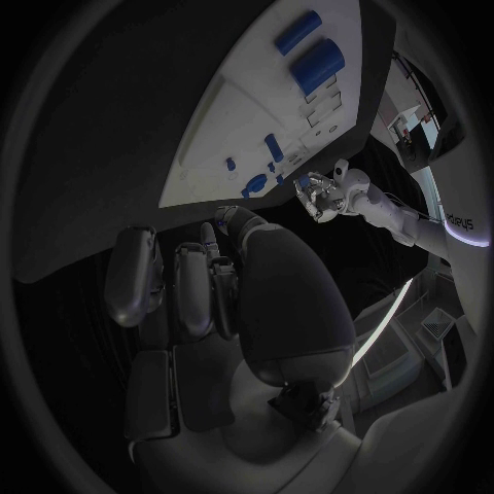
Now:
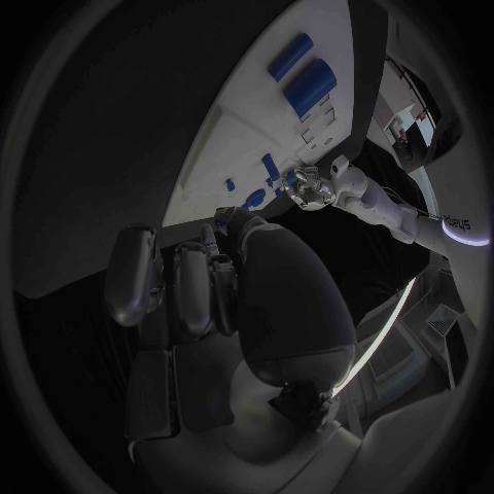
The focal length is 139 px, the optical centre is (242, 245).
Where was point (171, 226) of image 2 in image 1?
[168, 208]
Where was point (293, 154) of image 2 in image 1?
[297, 139]
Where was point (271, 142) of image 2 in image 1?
[274, 121]
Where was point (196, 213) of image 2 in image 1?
[194, 194]
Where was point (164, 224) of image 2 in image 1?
[160, 205]
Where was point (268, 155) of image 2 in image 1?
[271, 136]
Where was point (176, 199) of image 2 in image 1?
[174, 177]
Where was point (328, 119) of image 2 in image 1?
[335, 104]
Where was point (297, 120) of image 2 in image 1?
[303, 101]
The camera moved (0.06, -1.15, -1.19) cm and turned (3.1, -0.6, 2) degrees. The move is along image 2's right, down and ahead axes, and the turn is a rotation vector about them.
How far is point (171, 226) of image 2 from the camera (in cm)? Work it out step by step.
Same point in image 1: (168, 208)
Lens distortion: too large to triangulate
Estimated depth: about 30.8 cm
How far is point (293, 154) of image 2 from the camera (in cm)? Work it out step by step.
Same point in image 1: (297, 139)
Lens distortion: too large to triangulate
Estimated depth: about 27.9 cm
